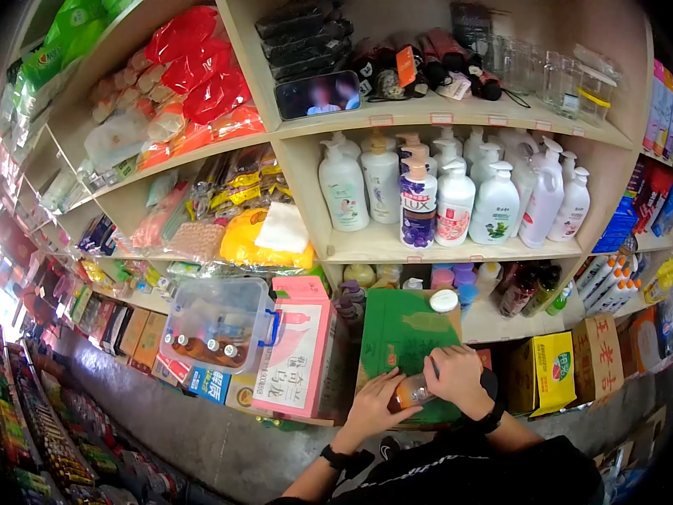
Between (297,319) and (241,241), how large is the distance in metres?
0.267

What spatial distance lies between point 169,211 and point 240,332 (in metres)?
0.540

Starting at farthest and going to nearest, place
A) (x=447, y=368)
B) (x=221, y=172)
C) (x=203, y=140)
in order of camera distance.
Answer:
(x=221, y=172)
(x=203, y=140)
(x=447, y=368)

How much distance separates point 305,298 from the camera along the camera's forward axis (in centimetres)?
68.2

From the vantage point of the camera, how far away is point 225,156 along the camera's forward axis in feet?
2.671

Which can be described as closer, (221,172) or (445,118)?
(445,118)

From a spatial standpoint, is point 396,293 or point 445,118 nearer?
point 445,118

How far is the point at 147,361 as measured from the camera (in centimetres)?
103.3

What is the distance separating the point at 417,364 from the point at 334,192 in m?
0.446

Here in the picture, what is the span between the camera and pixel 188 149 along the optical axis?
0.475 metres

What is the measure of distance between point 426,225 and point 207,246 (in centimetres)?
66.1

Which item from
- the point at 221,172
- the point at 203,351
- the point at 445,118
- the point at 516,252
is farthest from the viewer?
the point at 221,172

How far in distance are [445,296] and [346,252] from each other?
281 mm

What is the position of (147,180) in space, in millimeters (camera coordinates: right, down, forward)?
(-724, -273, 773)

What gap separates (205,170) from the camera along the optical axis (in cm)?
81.7

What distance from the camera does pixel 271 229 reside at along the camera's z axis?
71.1 cm

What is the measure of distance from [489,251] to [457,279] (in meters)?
0.177

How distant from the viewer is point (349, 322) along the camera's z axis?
31.48 inches

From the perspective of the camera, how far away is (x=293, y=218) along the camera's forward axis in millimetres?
722

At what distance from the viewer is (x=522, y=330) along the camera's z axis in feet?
2.638

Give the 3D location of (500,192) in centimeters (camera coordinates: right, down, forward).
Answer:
(37.3, -13.1, 49.1)

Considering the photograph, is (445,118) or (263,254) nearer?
(445,118)

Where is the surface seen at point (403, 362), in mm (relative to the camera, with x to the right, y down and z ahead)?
(143, 233, 501)
